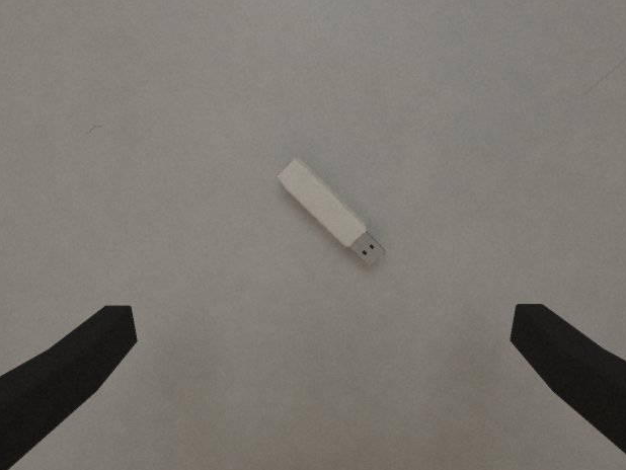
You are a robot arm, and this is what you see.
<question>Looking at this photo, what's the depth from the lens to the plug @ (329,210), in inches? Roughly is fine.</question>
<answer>The camera is 5 inches from the plug @ (329,210).</answer>
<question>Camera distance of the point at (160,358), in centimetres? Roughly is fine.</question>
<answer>It's roughly 16 centimetres from the lens.</answer>
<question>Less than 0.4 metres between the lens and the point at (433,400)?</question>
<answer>Yep.</answer>
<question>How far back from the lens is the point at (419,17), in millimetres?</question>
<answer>About 117 millimetres from the camera.</answer>
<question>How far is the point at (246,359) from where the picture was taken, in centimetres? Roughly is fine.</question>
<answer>I'd say 16 centimetres.</answer>
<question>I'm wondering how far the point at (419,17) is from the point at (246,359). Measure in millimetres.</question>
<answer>I get 149 millimetres.</answer>
